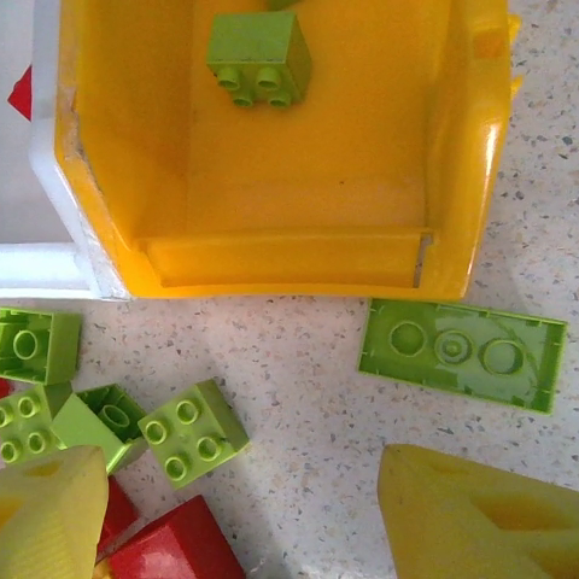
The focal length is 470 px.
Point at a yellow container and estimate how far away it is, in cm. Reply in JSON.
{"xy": [355, 192], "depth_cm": 18.7}
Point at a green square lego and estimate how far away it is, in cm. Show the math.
Location: (193, 433)
Opposite edges: (156, 456), (231, 410)
Span in pixels = √((231 − 156)² + (456 − 410)²) = 88 px
True span ≈ 3.5 cm
Depth = focal length × true span / span in pixels = 470 × 3.5 / 88 = 18.7 cm
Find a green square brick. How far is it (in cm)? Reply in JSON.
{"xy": [22, 415], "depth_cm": 20.6}
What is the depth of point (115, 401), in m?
0.214
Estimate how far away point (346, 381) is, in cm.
18.7
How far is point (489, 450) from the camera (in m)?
0.170
